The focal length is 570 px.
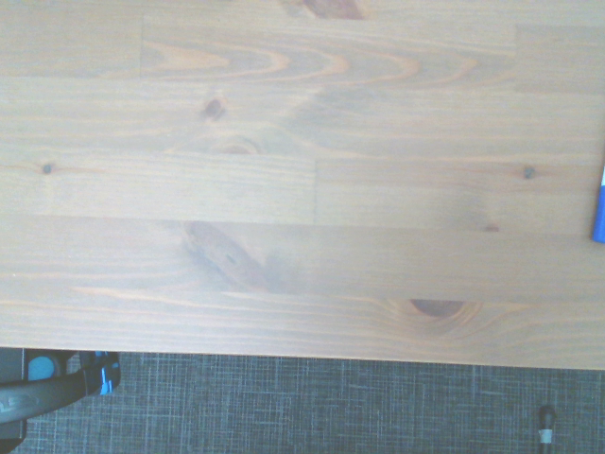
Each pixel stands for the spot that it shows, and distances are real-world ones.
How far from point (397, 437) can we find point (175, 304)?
77.8cm

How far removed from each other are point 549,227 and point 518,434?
0.795 meters

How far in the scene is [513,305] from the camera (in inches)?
14.75

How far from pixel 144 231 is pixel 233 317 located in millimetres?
82

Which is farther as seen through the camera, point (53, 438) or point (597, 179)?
point (53, 438)

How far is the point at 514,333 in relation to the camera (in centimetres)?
37.5

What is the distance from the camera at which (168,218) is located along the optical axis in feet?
1.245

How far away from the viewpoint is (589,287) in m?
0.374

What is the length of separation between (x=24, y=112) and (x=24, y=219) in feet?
0.235

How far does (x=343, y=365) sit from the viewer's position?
1045 millimetres

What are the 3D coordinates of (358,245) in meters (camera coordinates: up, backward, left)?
(-0.011, -0.377, -0.037)

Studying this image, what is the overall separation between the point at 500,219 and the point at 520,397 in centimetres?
78.4

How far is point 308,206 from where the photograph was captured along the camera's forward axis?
37.9 cm

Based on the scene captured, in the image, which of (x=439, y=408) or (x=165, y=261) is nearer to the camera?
(x=165, y=261)

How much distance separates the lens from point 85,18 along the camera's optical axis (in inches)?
15.16

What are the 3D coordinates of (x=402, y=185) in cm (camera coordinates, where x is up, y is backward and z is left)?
(2.8, -37.7, -6.6)

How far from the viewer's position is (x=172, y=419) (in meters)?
1.043

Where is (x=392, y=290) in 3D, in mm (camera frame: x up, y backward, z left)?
(-41, -376, -59)

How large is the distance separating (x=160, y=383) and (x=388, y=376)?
0.416 m

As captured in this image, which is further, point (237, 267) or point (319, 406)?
point (319, 406)

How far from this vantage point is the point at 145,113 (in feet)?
1.253
